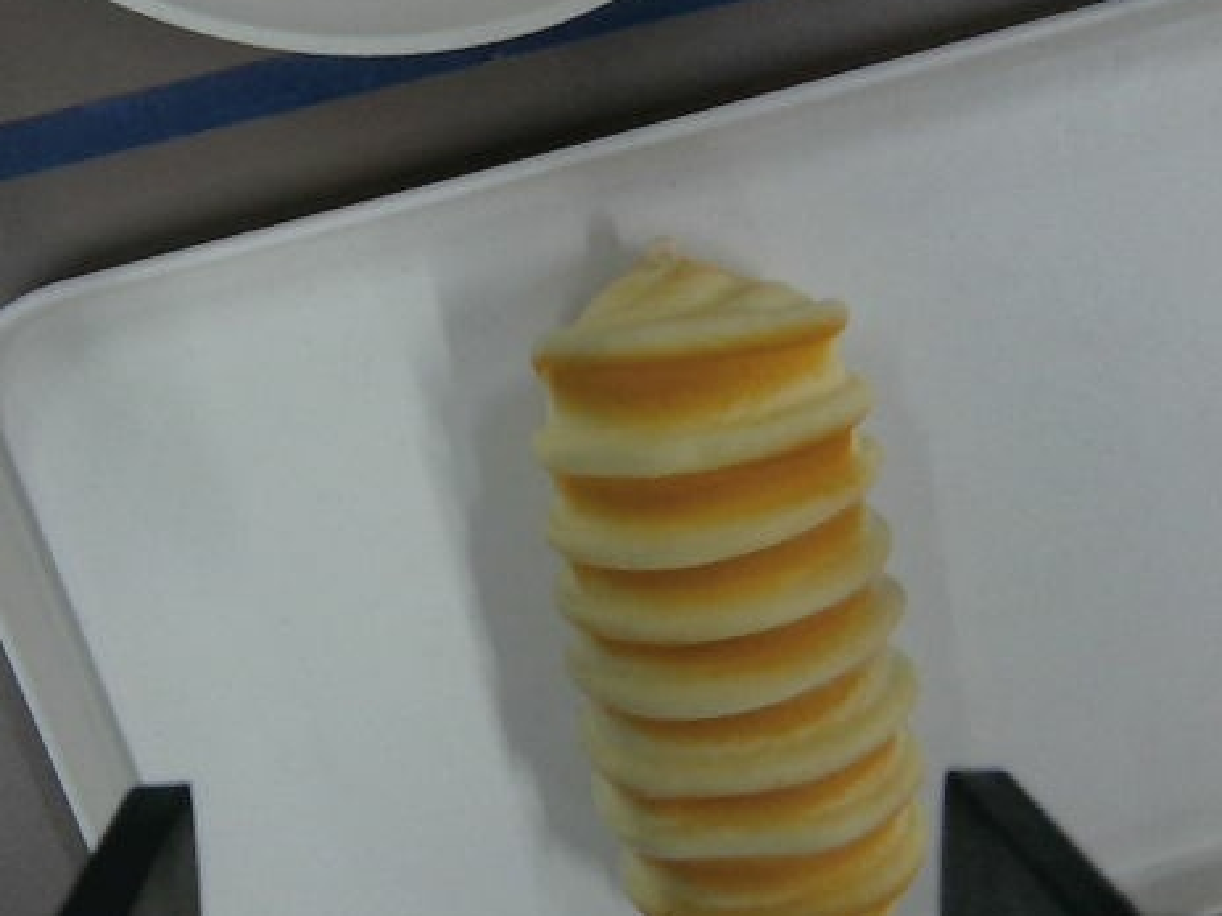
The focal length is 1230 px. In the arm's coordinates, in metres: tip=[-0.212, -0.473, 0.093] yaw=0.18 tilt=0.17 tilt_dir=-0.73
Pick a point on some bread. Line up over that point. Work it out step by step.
Bread: pixel (729, 600)
Where the gripper would land: (477, 524)
Offset right in the picture ~ 0.039 m
Offset up in the picture ~ 0.002 m
Picture right, in the arm's axes = (cos(yaw), sin(yaw)) = (cos(0.18), sin(0.18)) = (0.984, 0.179)
Picture up, in the arm's axes = (-sin(yaw), cos(yaw)) = (-0.179, 0.984)
Move = offset right * picture right + offset up * picture up = 0.039 * (0.984, 0.179) + 0.002 * (-0.179, 0.984) = (0.038, 0.009) m
Target = tip + move = (-0.212, -0.473) + (0.038, 0.009) = (-0.174, -0.464) m
Distance to move = sqrt(0.038**2 + 0.009**2) = 0.039 m
Already lined up (within 0.02 m)? 0.039 >= 0.02, so no
